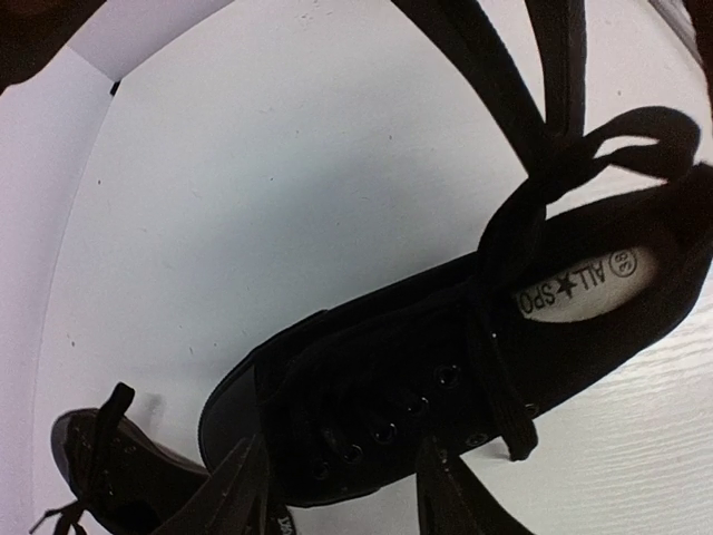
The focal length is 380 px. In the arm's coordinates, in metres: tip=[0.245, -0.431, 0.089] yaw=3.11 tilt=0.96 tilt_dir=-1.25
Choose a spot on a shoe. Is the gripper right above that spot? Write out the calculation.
Shoe: pixel (139, 489)
Where the gripper would land: (394, 445)
Gap right in the picture ≈ -0.144 m
Gap up in the picture ≈ -0.040 m
Picture right, in the arm's axes = (cos(yaw), sin(yaw)) = (cos(3.11), sin(3.11)) = (-1.000, 0.032)
Picture up, in the arm's axes = (-sin(yaw), cos(yaw)) = (-0.032, -1.000)
Move = gap right * picture right + gap up * picture up = -0.144 * (-1.000, 0.032) + (-0.040) * (-0.032, -1.000) = (0.145, 0.035) m
Target = tip + move = (0.245, -0.431) + (0.145, 0.035) = (0.390, -0.396) m
Length of the move = sqrt(0.145^2 + 0.035^2) = 0.149 m
Lined up (within 0.02 m)? 0.149 >= 0.02, so no
